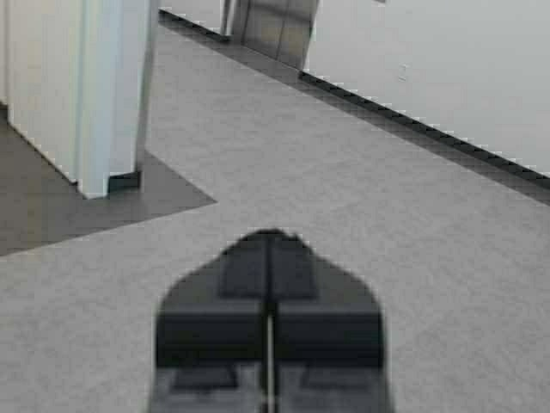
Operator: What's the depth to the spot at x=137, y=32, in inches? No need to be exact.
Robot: About 89in.
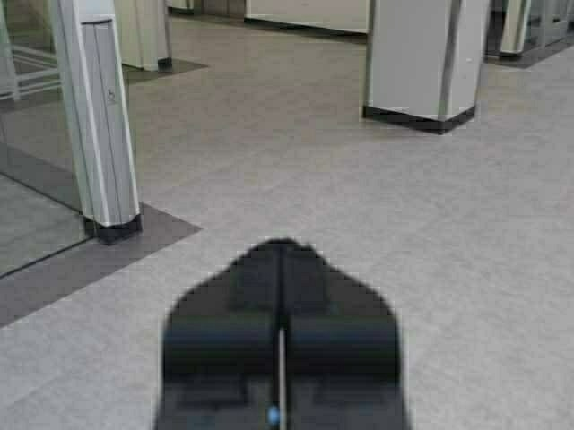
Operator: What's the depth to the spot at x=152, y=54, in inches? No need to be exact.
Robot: About 215in.
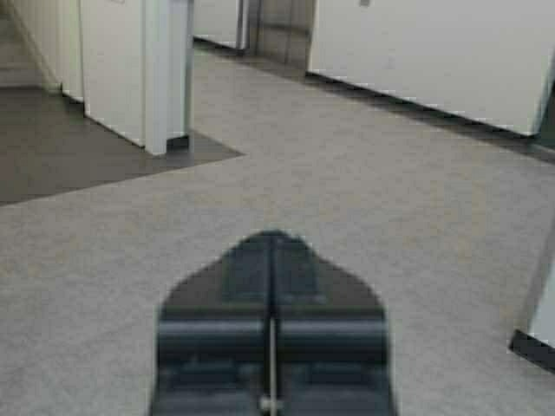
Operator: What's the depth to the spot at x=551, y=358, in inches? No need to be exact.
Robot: About 78in.
